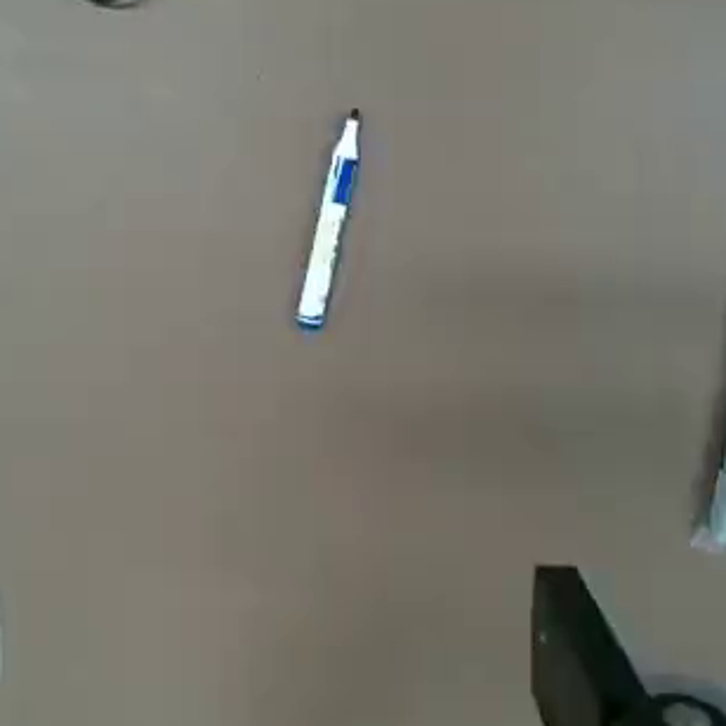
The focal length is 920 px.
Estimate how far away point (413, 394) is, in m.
0.578
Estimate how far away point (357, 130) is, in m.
0.554
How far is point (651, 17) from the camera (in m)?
0.554
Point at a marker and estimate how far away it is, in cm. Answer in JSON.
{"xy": [347, 152], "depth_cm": 55.0}
